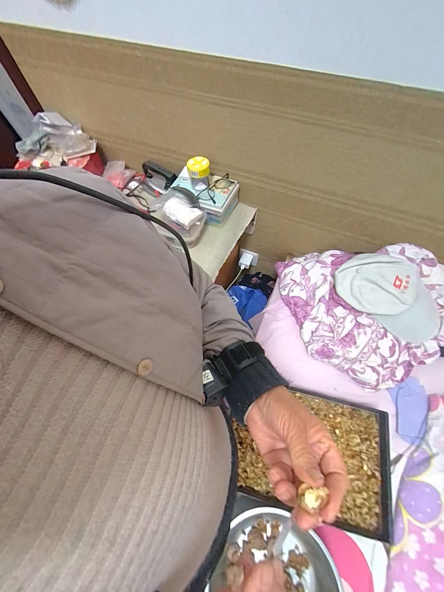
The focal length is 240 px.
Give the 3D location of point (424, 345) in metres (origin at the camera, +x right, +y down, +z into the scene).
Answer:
(0.550, 0.136, 0.652)

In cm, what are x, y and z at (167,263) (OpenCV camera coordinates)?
(-5.0, -3.0, 22.0)

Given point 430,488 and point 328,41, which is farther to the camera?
point 430,488

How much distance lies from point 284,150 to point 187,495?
708 millimetres

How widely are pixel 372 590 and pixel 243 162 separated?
102.3 cm

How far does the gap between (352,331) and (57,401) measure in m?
0.69

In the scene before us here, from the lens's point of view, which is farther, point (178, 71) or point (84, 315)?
point (178, 71)

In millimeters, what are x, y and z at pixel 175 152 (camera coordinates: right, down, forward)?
(-147, -455, 763)

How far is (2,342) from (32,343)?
1.4 centimetres

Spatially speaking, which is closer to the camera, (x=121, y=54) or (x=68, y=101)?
(x=121, y=54)

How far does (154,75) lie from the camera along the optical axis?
1.952 feet

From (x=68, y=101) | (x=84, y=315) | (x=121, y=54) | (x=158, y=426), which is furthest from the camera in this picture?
(x=68, y=101)

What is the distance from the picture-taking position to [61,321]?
0.15 m

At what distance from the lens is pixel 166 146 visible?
762 mm

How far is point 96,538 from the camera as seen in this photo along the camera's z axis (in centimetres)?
15.1

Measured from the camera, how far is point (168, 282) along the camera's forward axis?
218 mm

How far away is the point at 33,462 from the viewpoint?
0.14 m

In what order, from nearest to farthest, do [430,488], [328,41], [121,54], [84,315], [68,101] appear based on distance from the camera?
1. [84,315]
2. [328,41]
3. [430,488]
4. [121,54]
5. [68,101]

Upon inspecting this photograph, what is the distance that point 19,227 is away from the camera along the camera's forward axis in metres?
0.15

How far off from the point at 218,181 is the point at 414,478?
35.76 inches

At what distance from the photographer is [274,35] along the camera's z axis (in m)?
0.42

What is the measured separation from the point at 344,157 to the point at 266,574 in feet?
2.31

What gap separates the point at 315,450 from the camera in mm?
243
